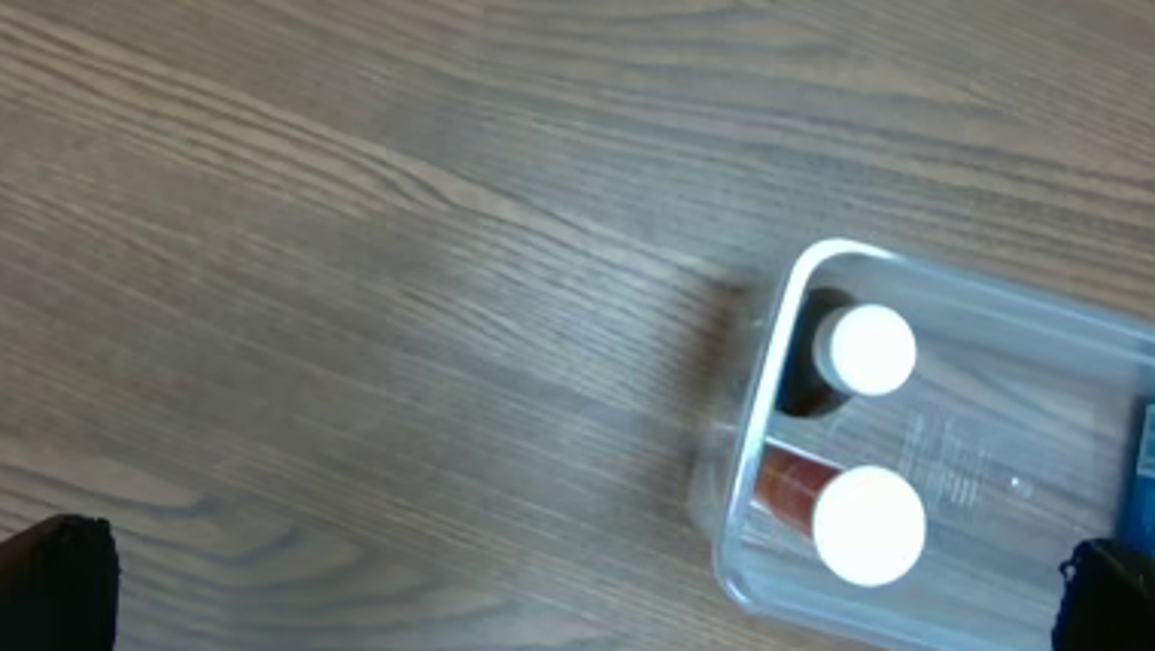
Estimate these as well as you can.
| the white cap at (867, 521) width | 3.4 cm |
